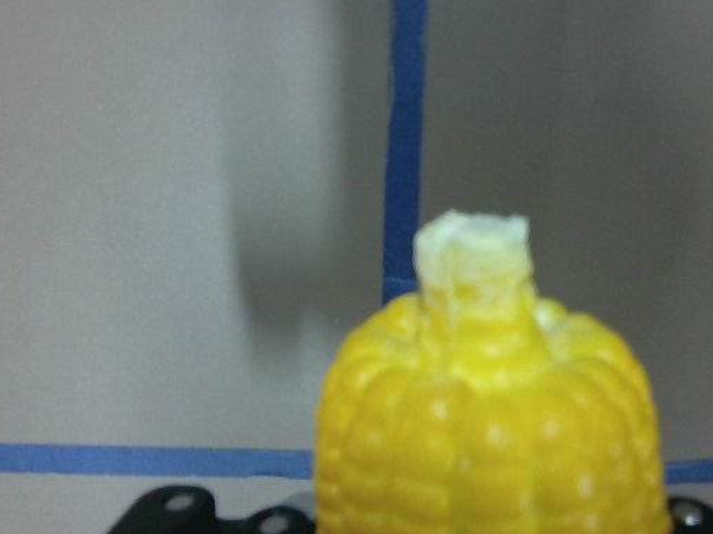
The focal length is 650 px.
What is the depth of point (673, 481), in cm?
20.3
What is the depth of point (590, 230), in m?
0.187
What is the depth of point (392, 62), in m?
0.177
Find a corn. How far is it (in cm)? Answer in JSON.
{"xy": [489, 442], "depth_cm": 9.4}
